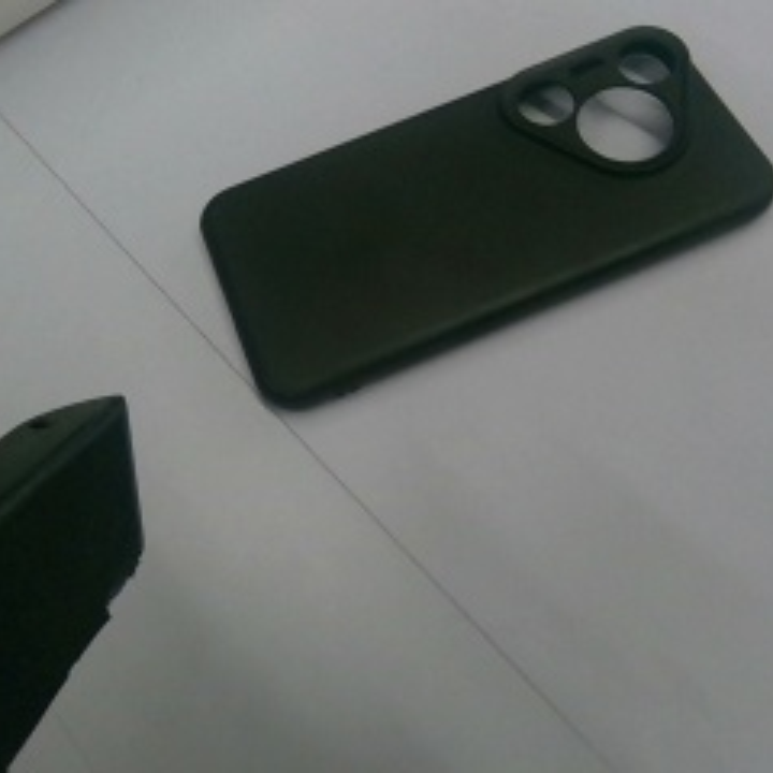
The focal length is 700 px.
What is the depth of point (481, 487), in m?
0.188
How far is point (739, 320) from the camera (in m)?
0.199
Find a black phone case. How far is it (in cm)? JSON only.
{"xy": [417, 233], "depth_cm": 20.7}
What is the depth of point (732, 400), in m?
0.191
